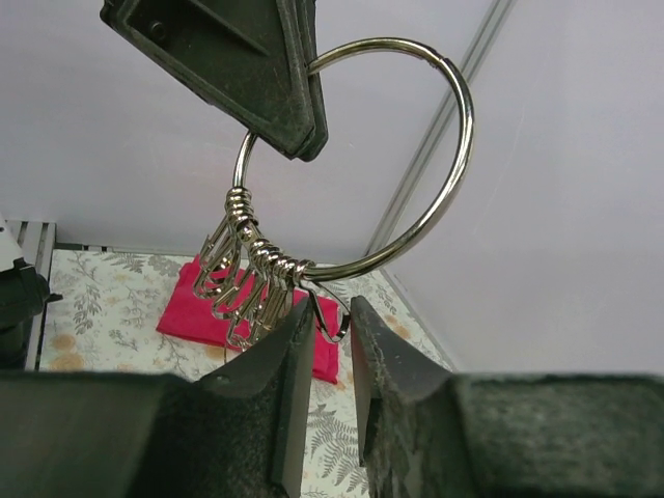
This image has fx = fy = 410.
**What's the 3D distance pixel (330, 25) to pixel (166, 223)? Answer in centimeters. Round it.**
49

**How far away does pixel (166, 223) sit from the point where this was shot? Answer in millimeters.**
829

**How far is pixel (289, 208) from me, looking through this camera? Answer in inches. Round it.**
37

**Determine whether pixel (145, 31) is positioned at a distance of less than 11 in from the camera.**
Yes.

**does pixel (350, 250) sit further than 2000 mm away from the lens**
No.

